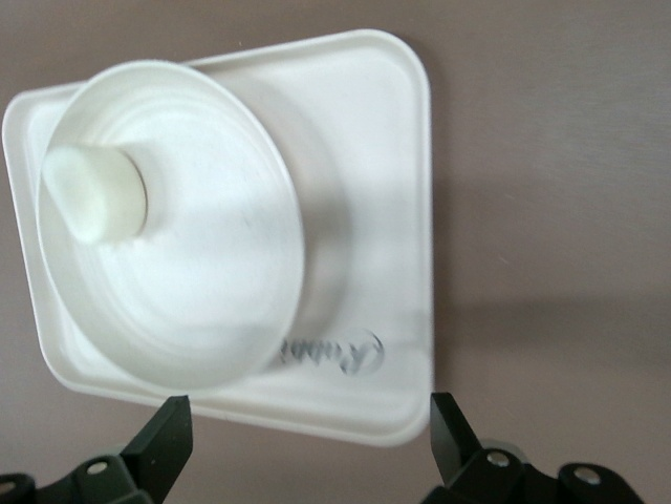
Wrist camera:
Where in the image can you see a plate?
(x=210, y=273)
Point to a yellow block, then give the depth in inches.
no yellow block in this image
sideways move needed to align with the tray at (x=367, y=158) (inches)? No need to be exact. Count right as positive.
1
